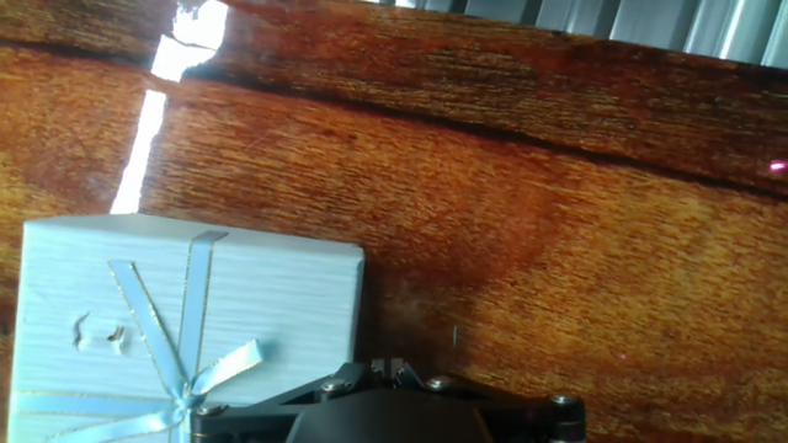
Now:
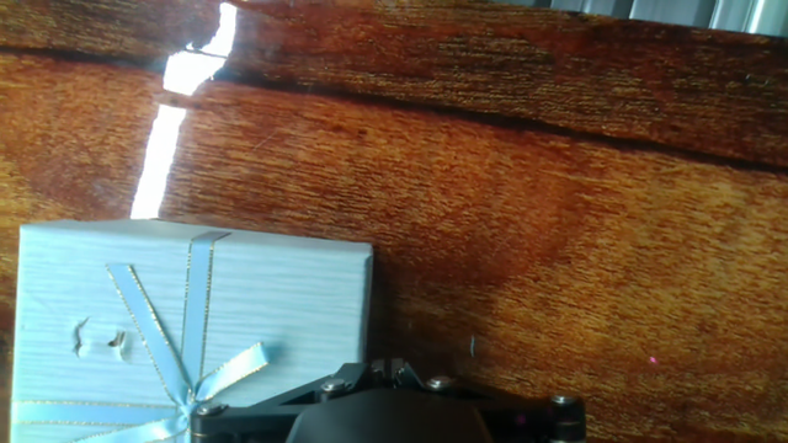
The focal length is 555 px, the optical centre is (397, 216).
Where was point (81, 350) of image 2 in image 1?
[81, 343]
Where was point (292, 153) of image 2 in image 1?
[283, 154]
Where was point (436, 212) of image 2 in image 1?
[421, 216]
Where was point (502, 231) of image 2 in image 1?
[483, 237]
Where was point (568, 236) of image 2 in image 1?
[544, 244]
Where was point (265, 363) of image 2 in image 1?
[260, 360]
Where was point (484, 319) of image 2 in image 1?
[463, 319]
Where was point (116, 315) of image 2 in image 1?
[116, 311]
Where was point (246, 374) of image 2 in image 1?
[241, 370]
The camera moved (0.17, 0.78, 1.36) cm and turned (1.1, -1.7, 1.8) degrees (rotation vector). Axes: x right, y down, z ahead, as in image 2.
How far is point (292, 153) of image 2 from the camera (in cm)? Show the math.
Same point in image 1: (283, 154)
Lens distortion: small
Without the rotation = (283, 154) rotated by (-1.1, 1.7, -1.8) degrees = (299, 168)
Disparity in y = 168 - 153 = 15 px
Pixels from centre = 168 - 216 = -48 px
Depth = (focal length * move down - pixels from centre * move ahead) / disparity = (555 * 0.78 - (-48) * 1.36) / 15 = (432.9 - (-65.28)) / 15 = 498.18 / 15 = 33.2 cm
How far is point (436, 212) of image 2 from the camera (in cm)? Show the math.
Same point in image 1: (421, 216)
Lens distortion: small
Without the rotation = (421, 216) rotated by (-1.1, 1.7, -1.8) degrees = (438, 226)
Disparity in y = 226 - 212 = 14 px
Pixels from centre = 226 - 216 = 10 px
Depth = (focal length * move down - pixels from centre * move ahead) / disparity = (555 * 0.78 - 10 * 1.36) / 14 = (432.9 - 13.6) / 14 = 419.3 / 14 = 29.9 cm
